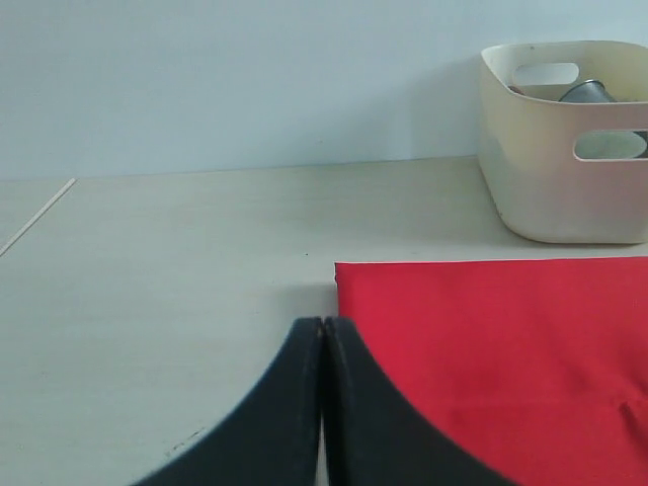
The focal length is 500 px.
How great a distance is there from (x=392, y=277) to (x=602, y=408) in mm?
176

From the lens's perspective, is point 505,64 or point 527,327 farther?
point 505,64

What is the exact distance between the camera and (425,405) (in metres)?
0.32

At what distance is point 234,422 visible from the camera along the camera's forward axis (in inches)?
2.88

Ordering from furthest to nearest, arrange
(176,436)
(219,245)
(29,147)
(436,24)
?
(29,147) → (436,24) → (219,245) → (176,436)

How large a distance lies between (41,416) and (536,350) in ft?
1.13

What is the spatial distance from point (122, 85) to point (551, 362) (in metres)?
0.57

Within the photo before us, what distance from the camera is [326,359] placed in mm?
98

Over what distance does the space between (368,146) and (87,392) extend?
44.2 cm

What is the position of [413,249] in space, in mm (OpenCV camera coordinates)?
(90, 29, 489)

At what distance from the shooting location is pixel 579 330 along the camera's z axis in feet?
1.18

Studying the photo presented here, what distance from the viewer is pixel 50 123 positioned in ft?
2.17

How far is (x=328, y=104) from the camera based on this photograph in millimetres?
638

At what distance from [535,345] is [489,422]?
2.97 inches

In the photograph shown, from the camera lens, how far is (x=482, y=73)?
55.8 cm

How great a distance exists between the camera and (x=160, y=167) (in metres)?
0.69

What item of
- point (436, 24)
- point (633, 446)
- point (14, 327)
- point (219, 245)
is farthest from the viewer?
point (436, 24)

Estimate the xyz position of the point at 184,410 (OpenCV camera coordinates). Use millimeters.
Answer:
(-94, 130, 343)

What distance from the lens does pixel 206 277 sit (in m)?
0.48

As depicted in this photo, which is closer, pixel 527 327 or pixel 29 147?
pixel 527 327

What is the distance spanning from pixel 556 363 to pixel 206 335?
0.855ft

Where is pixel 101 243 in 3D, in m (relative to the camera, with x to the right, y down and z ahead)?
(-0.240, 0.025, 0.546)

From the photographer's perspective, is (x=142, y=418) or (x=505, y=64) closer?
(x=142, y=418)
